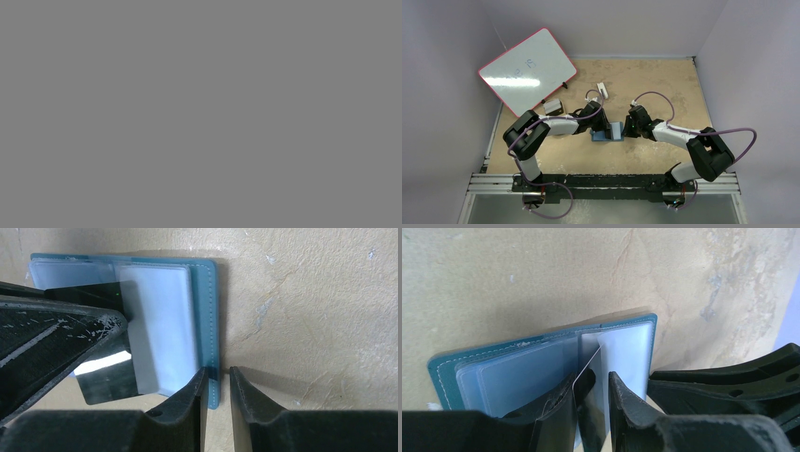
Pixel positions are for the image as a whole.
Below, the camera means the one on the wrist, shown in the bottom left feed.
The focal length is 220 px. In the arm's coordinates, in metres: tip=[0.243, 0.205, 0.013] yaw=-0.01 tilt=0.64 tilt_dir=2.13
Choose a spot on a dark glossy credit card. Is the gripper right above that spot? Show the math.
Dark glossy credit card: at (102, 380)
Going straight down, the gripper lands at: (219, 369)
Offset right in the image ≈ -0.083 m
Offset up in the image ≈ -0.013 m
Image right, in the arm's axes = (cos(yaw), sin(yaw)) = (cos(-0.01), sin(-0.01)) = (1.000, -0.010)
Image up, in the arm's axes = (-sin(yaw), cos(yaw)) = (0.010, 1.000)
Move = offset right × image right + offset up × image up = -0.083 × (1.000, -0.010) + (-0.013) × (0.010, 1.000) = (-0.083, -0.012) m
Goal = tip + move = (0.243, 0.205) + (-0.083, -0.012) = (0.160, 0.193) m
Distance to move = √((-0.083)² + (-0.012)²) = 0.084 m
Lined up (within 0.02 m)? 0.084 ≥ 0.02, so no
